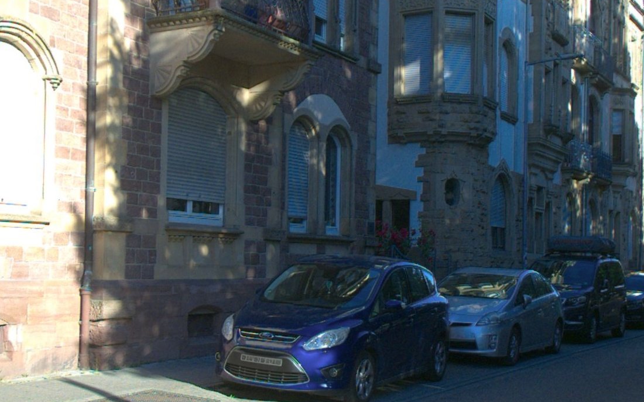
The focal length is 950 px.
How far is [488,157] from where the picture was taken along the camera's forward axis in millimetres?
26071

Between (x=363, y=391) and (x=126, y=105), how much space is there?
4833 mm

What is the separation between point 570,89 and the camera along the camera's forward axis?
3178 cm

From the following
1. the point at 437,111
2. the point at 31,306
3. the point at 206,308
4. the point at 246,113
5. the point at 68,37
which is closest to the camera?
the point at 31,306

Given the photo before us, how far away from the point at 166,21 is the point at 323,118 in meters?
5.41

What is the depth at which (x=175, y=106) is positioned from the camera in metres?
13.7

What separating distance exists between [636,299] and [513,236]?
3931 millimetres

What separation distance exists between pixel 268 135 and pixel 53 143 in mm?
4648

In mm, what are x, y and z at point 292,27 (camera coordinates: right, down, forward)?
(-441, -2433, 14067)

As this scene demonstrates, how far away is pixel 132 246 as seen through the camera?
12472mm

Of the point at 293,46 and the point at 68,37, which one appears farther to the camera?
the point at 293,46

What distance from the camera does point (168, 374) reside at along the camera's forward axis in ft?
40.0

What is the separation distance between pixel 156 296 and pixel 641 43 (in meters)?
36.9

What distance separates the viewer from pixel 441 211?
967 inches

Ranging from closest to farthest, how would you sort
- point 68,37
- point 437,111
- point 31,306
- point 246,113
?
point 31,306, point 68,37, point 246,113, point 437,111

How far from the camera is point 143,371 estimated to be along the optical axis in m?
12.3

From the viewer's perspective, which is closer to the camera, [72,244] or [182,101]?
[72,244]

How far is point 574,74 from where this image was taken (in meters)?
34.1

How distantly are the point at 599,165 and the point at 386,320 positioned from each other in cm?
2617

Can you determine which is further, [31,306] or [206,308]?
[206,308]

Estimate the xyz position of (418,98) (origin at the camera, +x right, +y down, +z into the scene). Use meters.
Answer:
(2.48, -2.51, 24.81)

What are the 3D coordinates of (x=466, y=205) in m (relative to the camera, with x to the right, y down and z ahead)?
(3.73, 0.11, 24.77)

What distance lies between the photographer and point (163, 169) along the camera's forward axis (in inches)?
515
